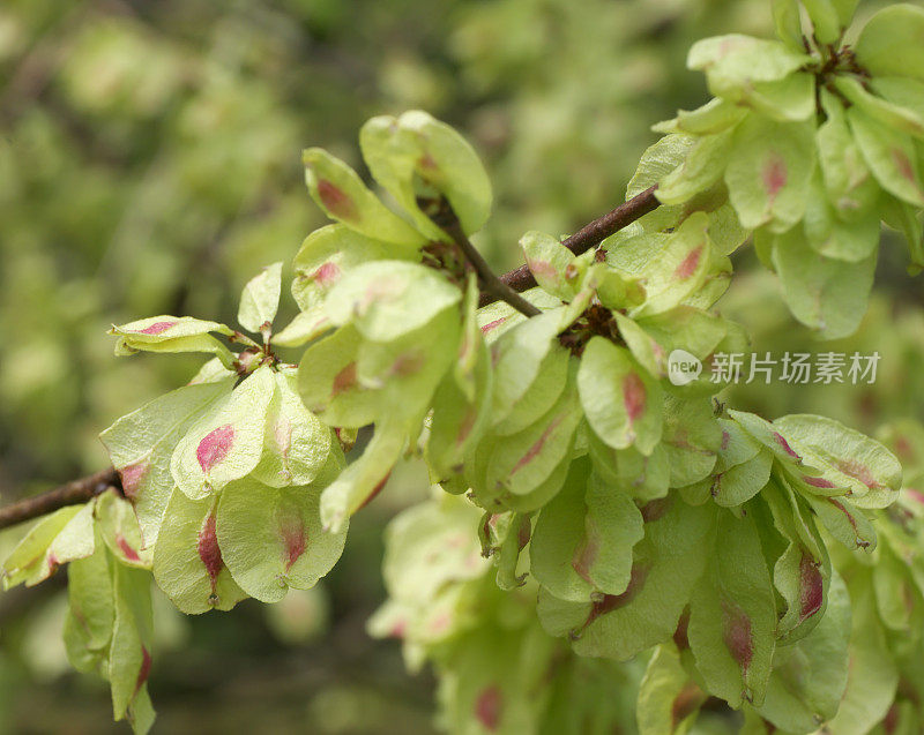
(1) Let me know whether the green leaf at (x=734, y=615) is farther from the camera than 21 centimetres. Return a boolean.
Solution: false
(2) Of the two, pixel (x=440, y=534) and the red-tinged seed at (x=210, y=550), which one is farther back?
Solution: Pixel (x=440, y=534), it's more distant.
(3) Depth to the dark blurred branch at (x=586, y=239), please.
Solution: I'd estimate 15.3 centimetres.
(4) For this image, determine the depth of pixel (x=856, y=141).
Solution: 13.9 centimetres.
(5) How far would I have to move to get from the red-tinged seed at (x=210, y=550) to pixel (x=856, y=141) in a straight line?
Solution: approx 7.5 centimetres
